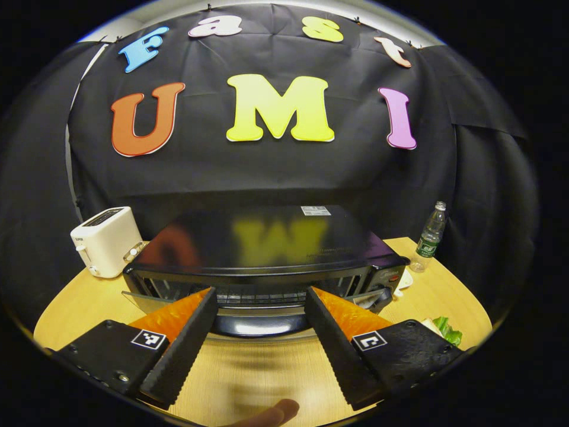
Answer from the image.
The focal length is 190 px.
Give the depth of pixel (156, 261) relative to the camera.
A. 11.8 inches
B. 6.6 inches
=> B
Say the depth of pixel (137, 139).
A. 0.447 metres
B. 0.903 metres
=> A
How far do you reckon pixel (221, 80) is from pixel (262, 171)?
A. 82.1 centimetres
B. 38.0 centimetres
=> B
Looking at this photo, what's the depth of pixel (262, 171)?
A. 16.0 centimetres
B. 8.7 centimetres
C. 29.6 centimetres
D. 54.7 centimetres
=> D
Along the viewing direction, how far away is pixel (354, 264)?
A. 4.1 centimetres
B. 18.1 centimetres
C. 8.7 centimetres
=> B
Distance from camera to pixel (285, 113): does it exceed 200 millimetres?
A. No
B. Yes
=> B
